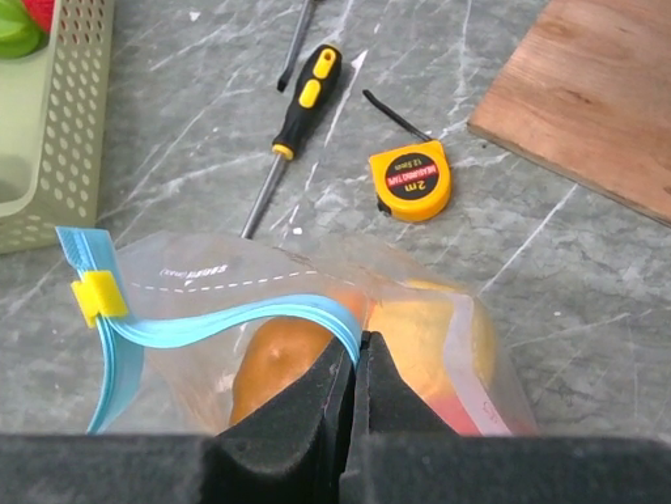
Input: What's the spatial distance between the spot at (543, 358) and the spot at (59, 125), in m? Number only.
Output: 0.397
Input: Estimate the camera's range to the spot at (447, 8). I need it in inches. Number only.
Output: 19.4
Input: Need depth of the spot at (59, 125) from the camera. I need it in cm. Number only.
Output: 45.3
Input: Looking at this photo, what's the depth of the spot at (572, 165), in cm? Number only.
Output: 40.2
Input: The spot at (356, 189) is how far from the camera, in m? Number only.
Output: 0.448
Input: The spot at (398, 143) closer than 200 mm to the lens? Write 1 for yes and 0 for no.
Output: 0
